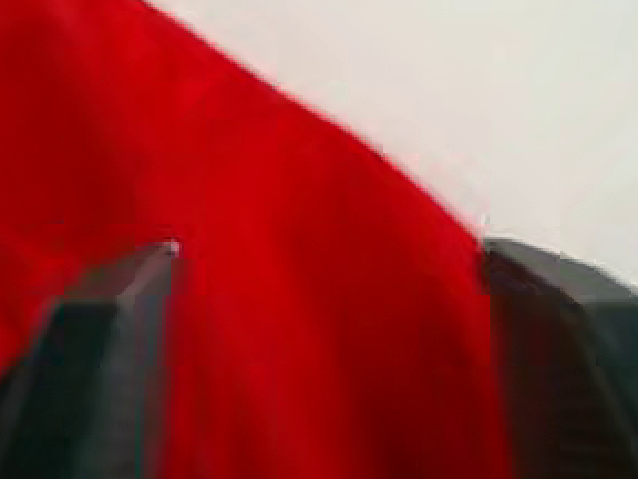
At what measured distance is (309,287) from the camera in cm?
12.0

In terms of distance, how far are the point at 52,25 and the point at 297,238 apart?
0.057m

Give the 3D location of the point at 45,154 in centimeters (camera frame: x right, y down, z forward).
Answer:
(-4.2, -1.3, 13.1)

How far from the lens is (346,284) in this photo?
0.121 meters

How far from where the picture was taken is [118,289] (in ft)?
0.258

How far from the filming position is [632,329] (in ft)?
0.237

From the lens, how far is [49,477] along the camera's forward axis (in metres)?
0.061

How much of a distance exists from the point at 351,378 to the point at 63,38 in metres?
0.074

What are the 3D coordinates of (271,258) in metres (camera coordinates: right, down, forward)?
(-0.007, 0.003, 0.122)

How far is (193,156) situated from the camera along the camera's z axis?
0.131 meters

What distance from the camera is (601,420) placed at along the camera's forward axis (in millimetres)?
69

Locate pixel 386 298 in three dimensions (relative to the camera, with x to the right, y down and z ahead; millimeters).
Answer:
(9, 8, 117)

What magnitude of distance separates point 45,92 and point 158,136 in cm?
2.1

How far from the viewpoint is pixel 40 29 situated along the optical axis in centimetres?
14.1

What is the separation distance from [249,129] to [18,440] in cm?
8.1

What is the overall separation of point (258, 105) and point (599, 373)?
0.276 feet

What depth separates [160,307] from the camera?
85mm
